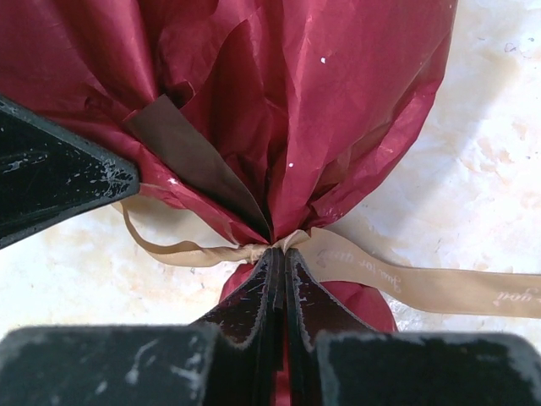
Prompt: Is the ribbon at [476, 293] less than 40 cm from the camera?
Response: yes

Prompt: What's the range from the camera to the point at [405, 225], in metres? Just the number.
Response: 0.213

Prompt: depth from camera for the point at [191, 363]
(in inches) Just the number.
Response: 1.3

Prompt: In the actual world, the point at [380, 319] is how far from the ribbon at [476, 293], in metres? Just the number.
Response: 0.073

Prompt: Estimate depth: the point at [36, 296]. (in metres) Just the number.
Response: 0.241

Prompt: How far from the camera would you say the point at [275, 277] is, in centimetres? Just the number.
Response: 10.9

